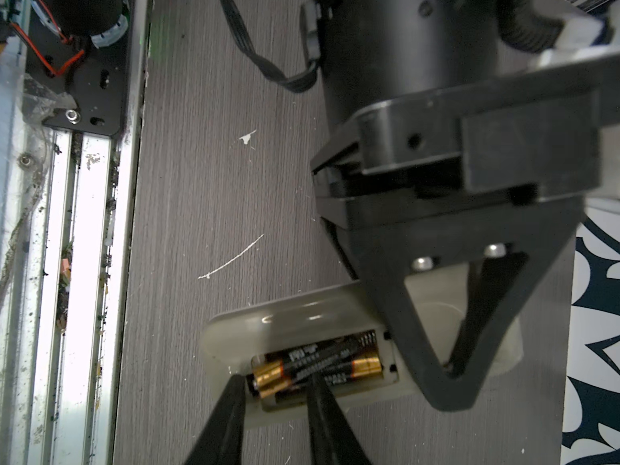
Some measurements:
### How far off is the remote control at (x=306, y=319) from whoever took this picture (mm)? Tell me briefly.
The remote control at (x=306, y=319) lies at roughly 107 millimeters from the camera.

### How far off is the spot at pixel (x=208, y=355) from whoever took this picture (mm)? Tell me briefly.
The spot at pixel (x=208, y=355) lies at roughly 105 millimeters from the camera.

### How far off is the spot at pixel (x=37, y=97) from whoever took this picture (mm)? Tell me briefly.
The spot at pixel (x=37, y=97) lies at roughly 190 millimeters from the camera.

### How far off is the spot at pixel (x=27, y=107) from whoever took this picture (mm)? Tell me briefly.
The spot at pixel (x=27, y=107) lies at roughly 190 millimeters from the camera.

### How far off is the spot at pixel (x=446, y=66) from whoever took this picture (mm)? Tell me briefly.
The spot at pixel (x=446, y=66) lies at roughly 81 millimeters from the camera.

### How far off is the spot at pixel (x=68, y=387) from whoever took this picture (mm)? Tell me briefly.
The spot at pixel (x=68, y=387) lies at roughly 211 millimeters from the camera.

